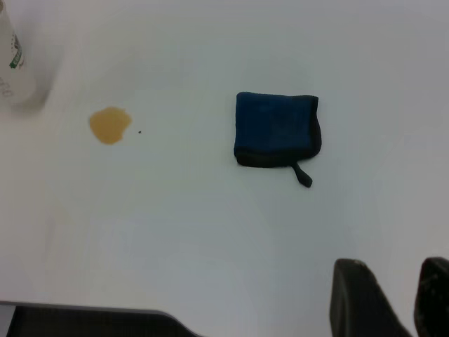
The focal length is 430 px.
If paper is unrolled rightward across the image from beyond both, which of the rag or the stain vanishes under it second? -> The rag.
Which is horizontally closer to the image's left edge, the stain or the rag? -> The stain.
